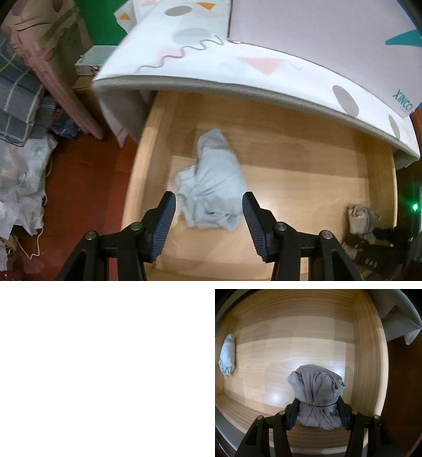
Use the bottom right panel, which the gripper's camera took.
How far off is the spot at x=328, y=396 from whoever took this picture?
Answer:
93 mm
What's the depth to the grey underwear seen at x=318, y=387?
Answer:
95 mm
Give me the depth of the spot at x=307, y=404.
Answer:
97 mm
